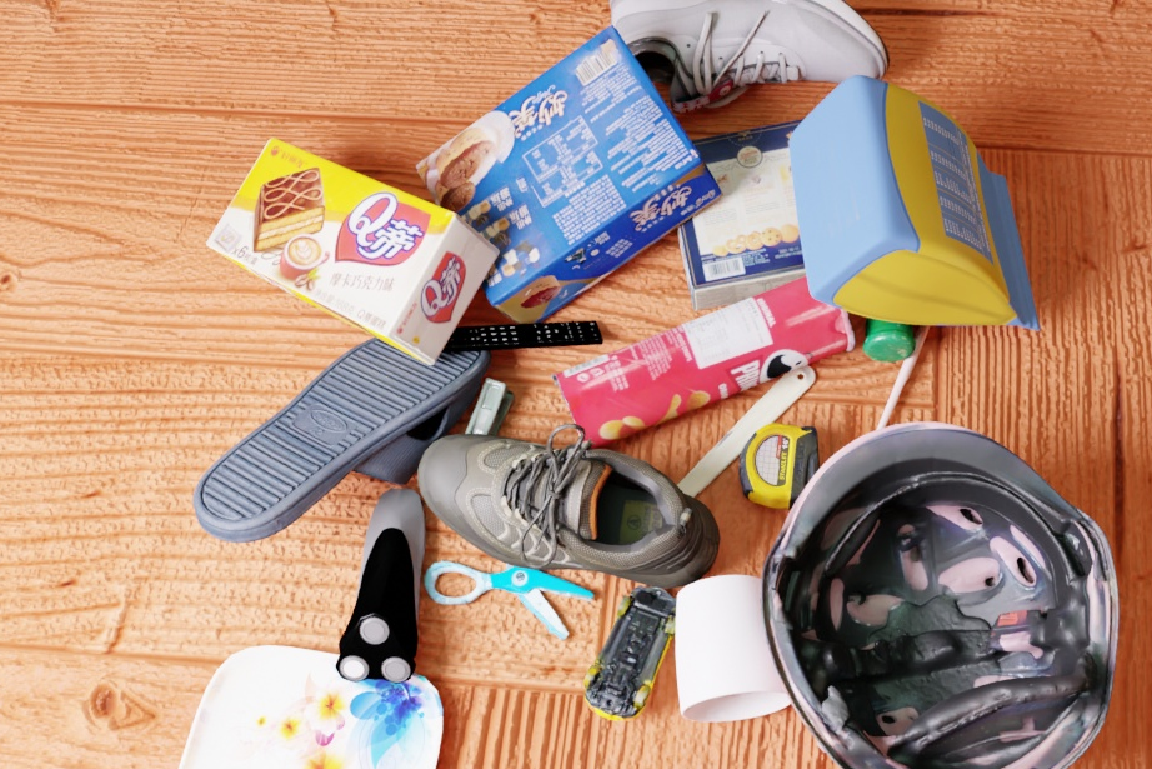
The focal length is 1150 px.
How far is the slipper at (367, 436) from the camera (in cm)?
89.1
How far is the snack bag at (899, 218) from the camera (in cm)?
90.1
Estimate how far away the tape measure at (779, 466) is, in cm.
89.8
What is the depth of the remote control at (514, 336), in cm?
93.4
